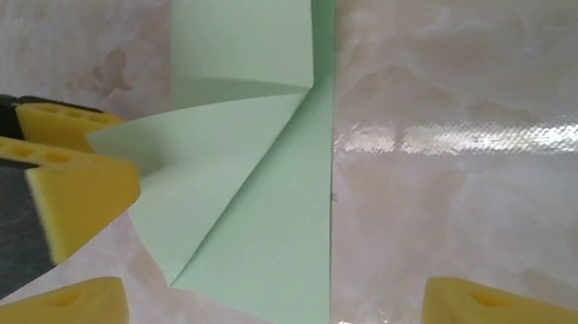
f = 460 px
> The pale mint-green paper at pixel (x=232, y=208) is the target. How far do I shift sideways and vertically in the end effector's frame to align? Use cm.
1.9 cm to the left / 5.3 cm down.
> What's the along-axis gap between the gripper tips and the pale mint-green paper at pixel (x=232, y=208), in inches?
Approx. 4.1 in.
